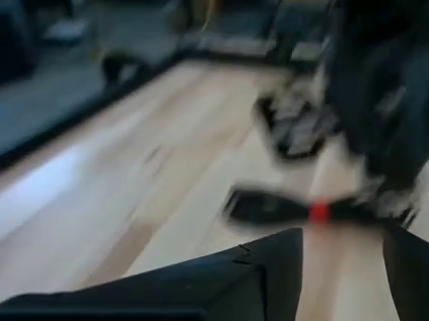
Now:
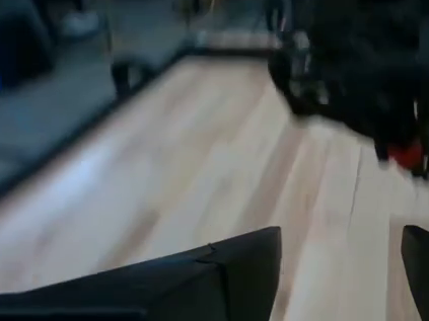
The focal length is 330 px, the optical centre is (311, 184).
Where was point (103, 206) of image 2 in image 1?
[83, 215]
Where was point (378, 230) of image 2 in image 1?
hidden
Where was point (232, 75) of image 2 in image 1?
[238, 79]
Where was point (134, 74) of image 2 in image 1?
[128, 71]
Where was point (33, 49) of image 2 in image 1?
[14, 48]
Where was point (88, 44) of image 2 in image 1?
[74, 48]
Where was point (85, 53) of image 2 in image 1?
[70, 57]
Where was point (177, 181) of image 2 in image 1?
[177, 190]
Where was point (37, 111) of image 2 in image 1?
[10, 113]
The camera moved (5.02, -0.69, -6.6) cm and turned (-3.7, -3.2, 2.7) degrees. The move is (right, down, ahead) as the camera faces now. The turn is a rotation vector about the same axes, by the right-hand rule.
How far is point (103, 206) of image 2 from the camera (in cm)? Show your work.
In image 1: (83, 215)
Lens distortion: small
With the camera's turn undone = (83, 215) rotated by (3.7, 3.2, -2.7) degrees = (111, 203)
Disparity in x = 111 - 103 = 8 px, too small to triangulate
Depth by eye ≈ 41.0 cm
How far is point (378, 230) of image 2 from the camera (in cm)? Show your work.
In image 1: hidden, so can't triangulate
Depth by eye ≈ 36.8 cm
